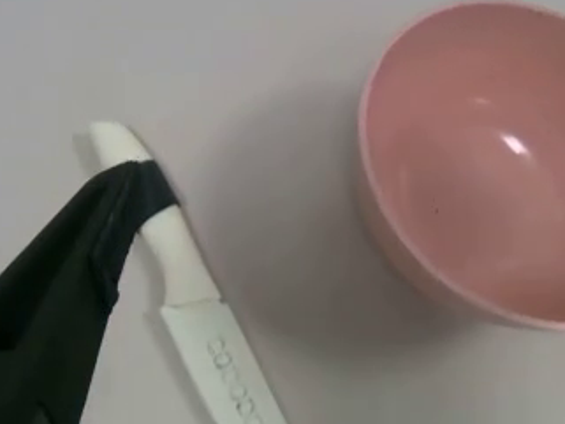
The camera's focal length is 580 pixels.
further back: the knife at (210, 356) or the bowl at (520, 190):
The bowl.
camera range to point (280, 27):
34.2 cm.
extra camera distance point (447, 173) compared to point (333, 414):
5.1 cm.
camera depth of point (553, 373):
27.8 cm.
